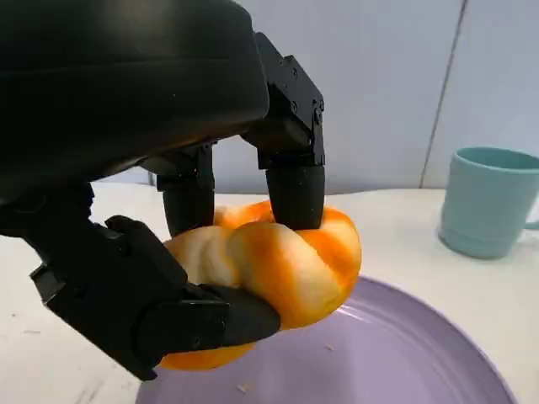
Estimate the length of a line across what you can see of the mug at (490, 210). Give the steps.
Physical size ≈ 11.5 cm
Edge pixels: (484, 257), (500, 149)
Size in the image = √((500 − 484)² + (257 − 149)²) = 109 px
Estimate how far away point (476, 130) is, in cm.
44.3
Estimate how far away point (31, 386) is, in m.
0.21
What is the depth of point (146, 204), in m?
0.44
